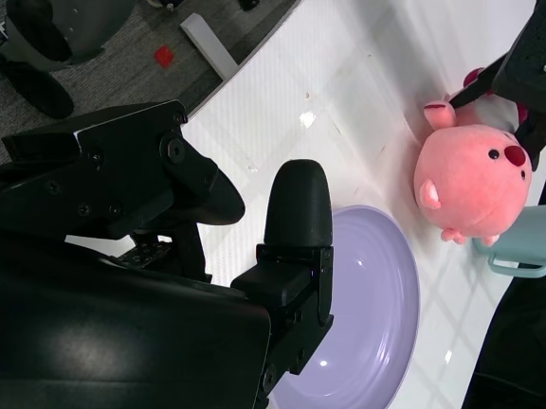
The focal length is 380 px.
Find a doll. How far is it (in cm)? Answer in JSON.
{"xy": [474, 179], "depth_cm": 34.5}
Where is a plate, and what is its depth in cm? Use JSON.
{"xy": [379, 312], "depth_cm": 39.0}
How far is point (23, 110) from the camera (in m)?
0.775
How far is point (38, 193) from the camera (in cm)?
6.8
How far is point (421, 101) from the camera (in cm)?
43.0
